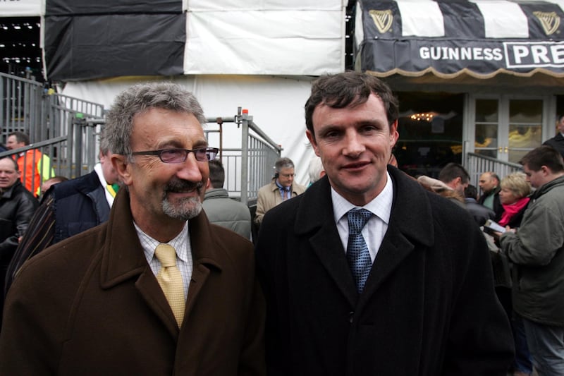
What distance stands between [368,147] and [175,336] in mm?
1001

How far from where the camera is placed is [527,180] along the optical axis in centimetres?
464

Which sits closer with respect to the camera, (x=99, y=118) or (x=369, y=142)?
(x=369, y=142)

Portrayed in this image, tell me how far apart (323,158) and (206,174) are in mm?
480

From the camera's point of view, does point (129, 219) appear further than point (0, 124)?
No

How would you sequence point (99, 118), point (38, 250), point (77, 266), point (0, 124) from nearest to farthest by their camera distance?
1. point (77, 266)
2. point (38, 250)
3. point (99, 118)
4. point (0, 124)

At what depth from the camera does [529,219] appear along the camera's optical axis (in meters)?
3.58

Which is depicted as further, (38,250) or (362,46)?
(362,46)

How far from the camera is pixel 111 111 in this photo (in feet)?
5.62

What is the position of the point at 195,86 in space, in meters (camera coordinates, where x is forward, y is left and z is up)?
(9.12, 1.85, 2.18)

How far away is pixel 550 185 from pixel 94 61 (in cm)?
867

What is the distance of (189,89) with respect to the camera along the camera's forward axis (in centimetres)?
923

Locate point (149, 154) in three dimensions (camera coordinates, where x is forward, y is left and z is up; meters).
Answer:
(1.60, 0.50, 0.13)

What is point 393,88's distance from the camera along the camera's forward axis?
360 inches

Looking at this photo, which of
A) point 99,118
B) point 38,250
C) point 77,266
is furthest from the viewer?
point 99,118

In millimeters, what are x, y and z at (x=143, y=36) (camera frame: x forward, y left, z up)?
(8898, 2899, 3172)

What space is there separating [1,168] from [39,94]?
149 inches

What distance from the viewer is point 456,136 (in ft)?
31.2

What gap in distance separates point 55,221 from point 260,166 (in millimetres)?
3173

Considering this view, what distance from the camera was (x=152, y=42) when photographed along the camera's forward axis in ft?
29.2

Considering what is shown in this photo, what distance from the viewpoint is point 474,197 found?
6434 mm

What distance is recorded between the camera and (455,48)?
7.78 m

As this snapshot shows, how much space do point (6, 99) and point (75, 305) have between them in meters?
6.77
